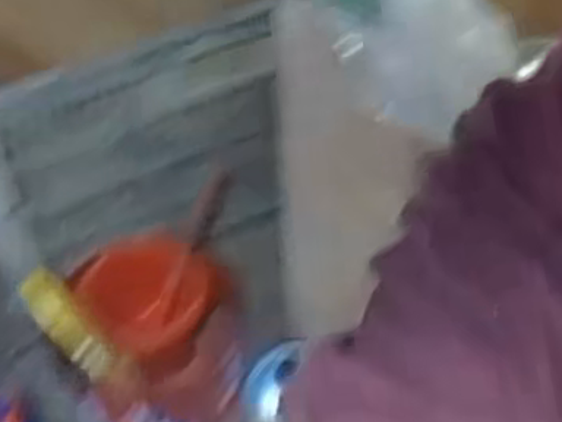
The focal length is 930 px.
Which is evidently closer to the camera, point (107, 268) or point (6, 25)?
point (6, 25)

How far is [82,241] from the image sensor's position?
840 millimetres

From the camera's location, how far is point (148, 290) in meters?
0.831

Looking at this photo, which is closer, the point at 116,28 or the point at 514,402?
the point at 514,402

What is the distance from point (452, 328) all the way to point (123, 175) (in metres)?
0.550

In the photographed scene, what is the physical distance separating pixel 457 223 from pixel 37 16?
448mm

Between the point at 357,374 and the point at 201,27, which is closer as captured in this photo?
the point at 357,374

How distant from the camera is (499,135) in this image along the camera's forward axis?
0.332 m

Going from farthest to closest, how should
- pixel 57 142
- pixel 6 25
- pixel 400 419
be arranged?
pixel 57 142 > pixel 6 25 > pixel 400 419

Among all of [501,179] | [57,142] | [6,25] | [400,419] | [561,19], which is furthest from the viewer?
[57,142]

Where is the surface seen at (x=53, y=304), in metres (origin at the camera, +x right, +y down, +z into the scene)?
(-0.184, 0.075, 0.750)

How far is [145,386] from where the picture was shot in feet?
2.606

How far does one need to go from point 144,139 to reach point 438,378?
0.538 m

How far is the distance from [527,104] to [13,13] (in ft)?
1.493

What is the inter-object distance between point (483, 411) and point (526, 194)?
74 mm

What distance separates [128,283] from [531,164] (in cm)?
55.7

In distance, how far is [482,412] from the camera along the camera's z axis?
29.5cm

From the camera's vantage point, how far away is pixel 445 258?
0.325 meters

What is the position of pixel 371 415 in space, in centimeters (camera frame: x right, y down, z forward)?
(2.8, 6.4, 29.7)

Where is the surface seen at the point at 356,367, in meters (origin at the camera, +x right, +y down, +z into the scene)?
(0.024, 0.049, 0.302)

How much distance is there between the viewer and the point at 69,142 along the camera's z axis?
2.465ft

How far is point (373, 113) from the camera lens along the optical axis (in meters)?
0.527

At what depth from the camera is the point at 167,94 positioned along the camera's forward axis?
0.760 meters
